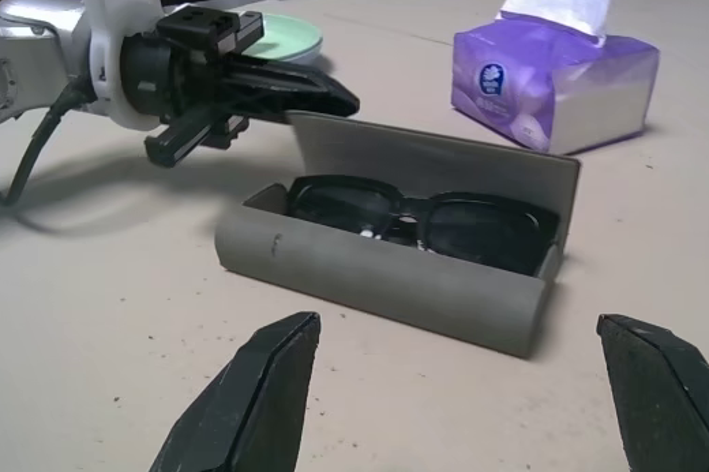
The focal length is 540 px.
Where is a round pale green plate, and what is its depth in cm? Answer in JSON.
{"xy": [291, 38], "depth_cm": 55.4}
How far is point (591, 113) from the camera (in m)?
0.36
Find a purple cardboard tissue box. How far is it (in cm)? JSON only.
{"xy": [556, 90], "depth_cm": 33.8}
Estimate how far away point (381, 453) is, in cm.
17.5
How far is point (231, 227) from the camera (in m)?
0.24
